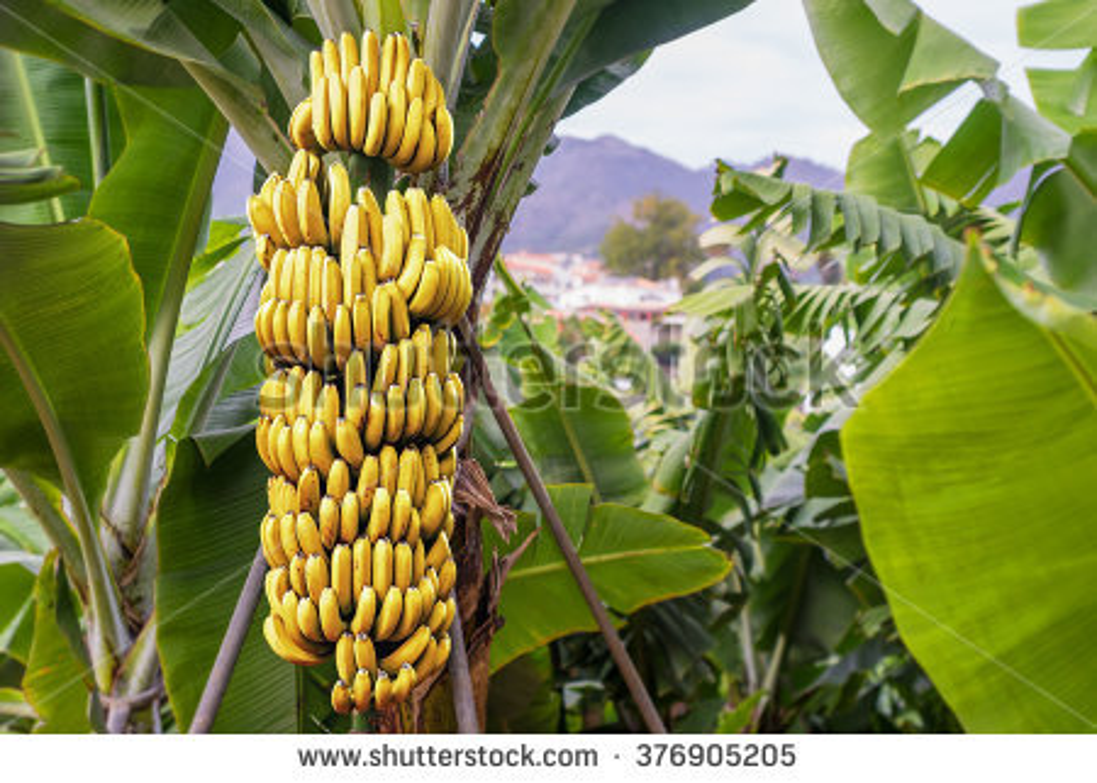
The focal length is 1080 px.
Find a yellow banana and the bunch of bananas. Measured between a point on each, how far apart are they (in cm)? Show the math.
Yellow banana: pixel (357, 108), depth ≈ 170.7 cm
Bunch of bananas: pixel (362, 384), depth ≈ 168.6 cm
Gap across the image ≈ 43.6 cm
Depth gap = 170.7 - 168.6 = 2.1 cm
Straight-line distance = sqrt(gap across the image^2 + depth gap^2) = sqrt(43.6^2 + 2.1^2) = 43.7 cm
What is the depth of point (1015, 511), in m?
1.453
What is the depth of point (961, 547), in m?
1.467
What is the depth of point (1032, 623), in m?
1.497
